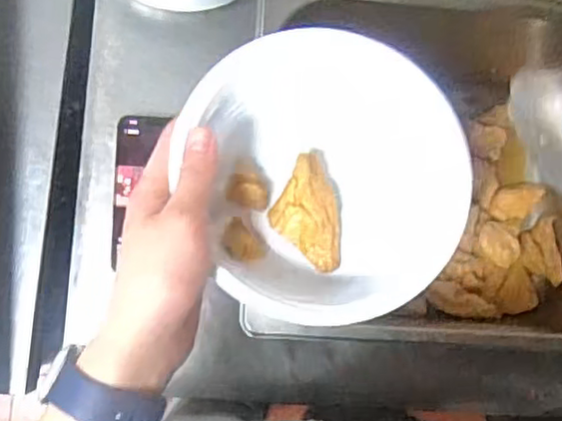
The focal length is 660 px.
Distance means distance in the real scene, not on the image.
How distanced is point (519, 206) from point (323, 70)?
30.0cm

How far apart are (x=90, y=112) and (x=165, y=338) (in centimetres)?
33.8

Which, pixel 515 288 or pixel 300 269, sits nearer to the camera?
pixel 300 269

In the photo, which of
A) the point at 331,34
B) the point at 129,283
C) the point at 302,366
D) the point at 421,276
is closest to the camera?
the point at 129,283

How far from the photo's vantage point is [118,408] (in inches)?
12.54

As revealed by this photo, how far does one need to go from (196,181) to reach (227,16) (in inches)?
12.72

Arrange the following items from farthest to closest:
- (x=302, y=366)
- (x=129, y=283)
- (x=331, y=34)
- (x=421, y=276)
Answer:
(x=302, y=366), (x=331, y=34), (x=421, y=276), (x=129, y=283)

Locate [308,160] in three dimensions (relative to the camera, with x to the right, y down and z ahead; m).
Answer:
(0.017, -0.031, 0.413)

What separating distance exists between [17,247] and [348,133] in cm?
32.6

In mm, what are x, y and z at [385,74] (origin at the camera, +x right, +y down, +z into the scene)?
(65, -85, 412)

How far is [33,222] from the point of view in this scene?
58.4 centimetres

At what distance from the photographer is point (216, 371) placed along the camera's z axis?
586mm

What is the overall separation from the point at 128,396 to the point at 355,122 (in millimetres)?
218

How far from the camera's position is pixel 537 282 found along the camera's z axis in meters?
0.621

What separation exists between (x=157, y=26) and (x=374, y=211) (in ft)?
1.061

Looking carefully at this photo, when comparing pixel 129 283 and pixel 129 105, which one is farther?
pixel 129 105

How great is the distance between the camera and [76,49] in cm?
62.7

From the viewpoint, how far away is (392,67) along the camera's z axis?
0.410 metres

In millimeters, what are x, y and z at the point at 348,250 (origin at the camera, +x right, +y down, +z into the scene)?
(43, 26, 420)

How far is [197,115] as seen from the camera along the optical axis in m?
0.383

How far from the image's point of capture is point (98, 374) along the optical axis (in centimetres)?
32.0

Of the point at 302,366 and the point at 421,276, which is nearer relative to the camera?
the point at 421,276

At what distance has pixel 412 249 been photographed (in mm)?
398
